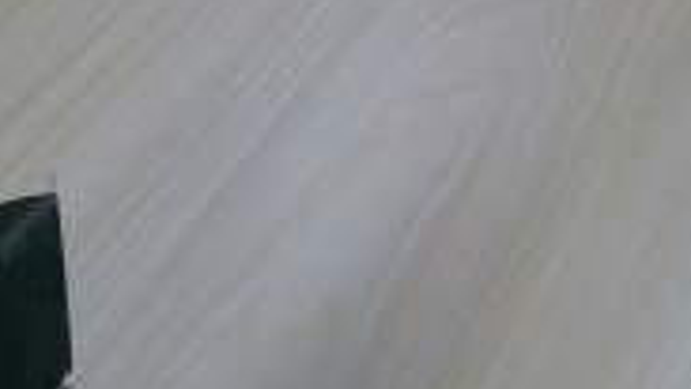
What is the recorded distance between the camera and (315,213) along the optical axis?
0.266 meters

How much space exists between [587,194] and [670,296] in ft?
0.132

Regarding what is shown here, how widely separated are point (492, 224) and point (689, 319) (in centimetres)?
6.4

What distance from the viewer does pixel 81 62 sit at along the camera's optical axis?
294 mm

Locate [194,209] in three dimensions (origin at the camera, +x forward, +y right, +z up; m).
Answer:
(0.267, -0.050, -0.005)

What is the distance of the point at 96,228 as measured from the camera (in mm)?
265

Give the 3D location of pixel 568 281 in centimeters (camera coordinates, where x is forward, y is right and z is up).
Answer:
(25.5, 6.8, -2.7)

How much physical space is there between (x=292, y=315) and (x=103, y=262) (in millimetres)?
63

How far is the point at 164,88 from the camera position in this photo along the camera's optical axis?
0.288 metres

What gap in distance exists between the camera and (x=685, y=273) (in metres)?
0.256

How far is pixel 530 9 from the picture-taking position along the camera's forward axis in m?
0.301

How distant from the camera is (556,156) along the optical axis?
0.274m

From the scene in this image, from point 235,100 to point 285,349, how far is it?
0.091 meters

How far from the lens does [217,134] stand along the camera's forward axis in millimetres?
280

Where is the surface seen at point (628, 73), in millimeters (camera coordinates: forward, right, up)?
(288, 98, 42)

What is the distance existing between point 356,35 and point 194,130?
0.068 m

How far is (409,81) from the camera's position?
0.288 m

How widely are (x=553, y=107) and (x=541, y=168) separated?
0.024 m

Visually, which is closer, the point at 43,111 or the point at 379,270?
the point at 379,270

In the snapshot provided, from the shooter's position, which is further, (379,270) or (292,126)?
(292,126)
